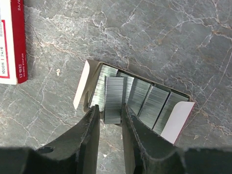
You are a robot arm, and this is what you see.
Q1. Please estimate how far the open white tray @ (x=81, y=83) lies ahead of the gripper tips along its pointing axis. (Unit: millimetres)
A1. 17 millimetres forward.

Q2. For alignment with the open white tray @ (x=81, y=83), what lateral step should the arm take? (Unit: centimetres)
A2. Best guess: 2.1 centimetres to the left.

